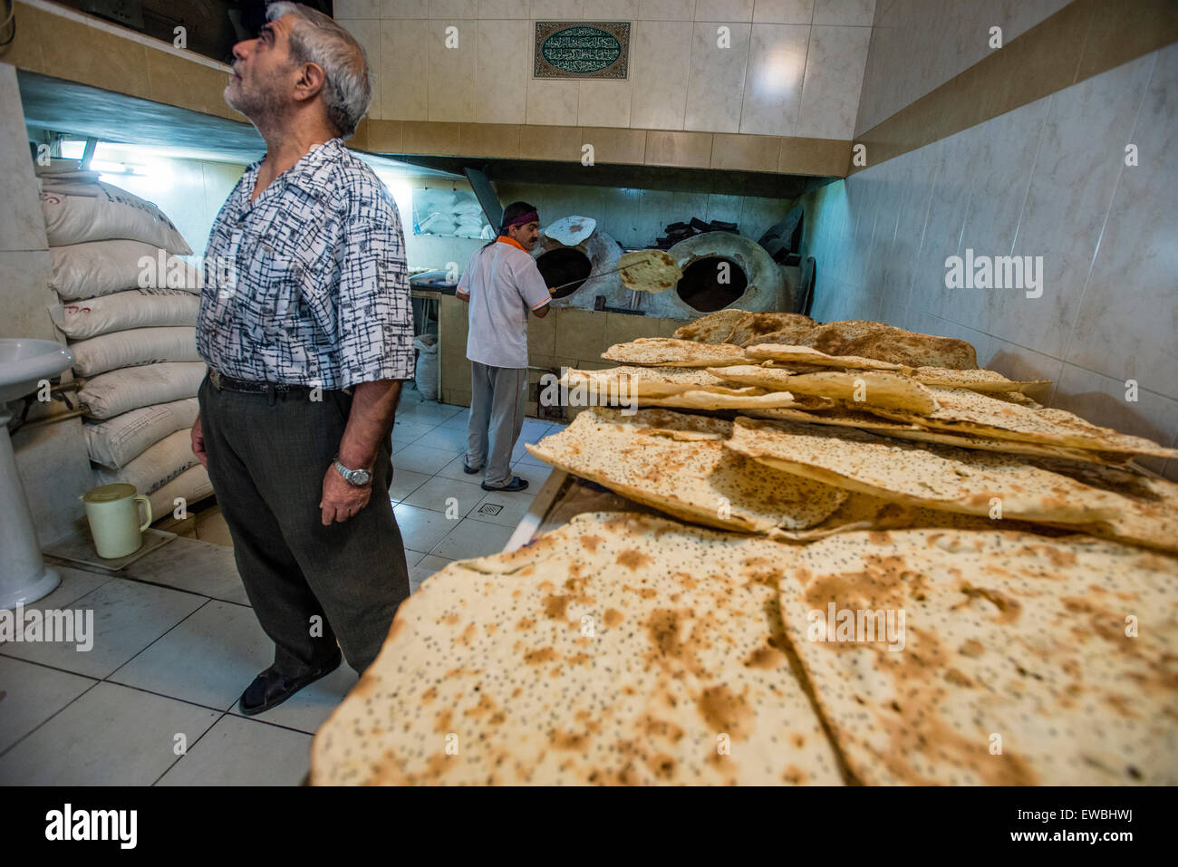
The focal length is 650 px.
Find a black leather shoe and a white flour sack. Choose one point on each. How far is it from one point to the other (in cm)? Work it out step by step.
Black leather shoe: at (279, 687), depth ~ 173.5 cm
White flour sack: at (119, 270), depth ~ 239.7 cm
Offset in the image plane ~ 155.9 cm
Depth offset = 239.7 - 173.5 = 66.2 cm
Straight-line distance = sqrt(offset in the image plane**2 + depth offset**2) = sqrt(155.9**2 + 66.2**2) = 169.4 cm
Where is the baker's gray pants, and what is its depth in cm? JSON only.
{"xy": [295, 533], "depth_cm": 145.6}
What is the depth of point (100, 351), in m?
2.340
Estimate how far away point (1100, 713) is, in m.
0.739
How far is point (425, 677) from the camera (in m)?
0.812
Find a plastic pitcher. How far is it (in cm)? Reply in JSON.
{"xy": [116, 518], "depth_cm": 217.5}
